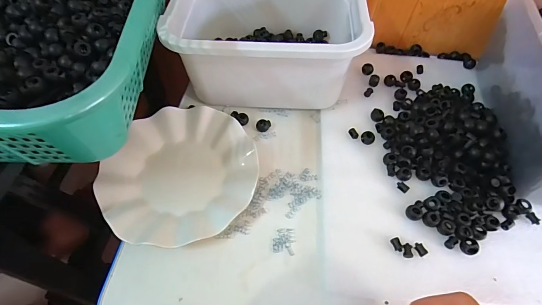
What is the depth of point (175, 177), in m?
0.37
